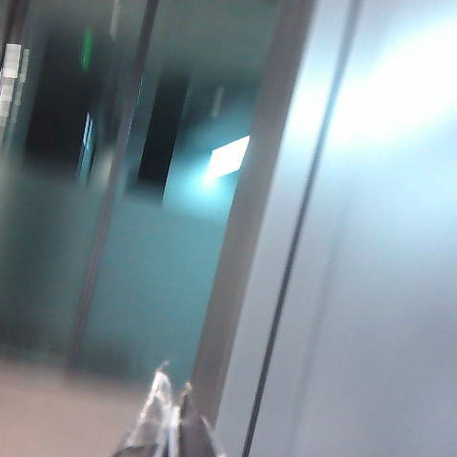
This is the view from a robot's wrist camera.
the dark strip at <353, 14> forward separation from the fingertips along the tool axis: 25.6 cm.
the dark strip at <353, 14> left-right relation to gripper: Right.
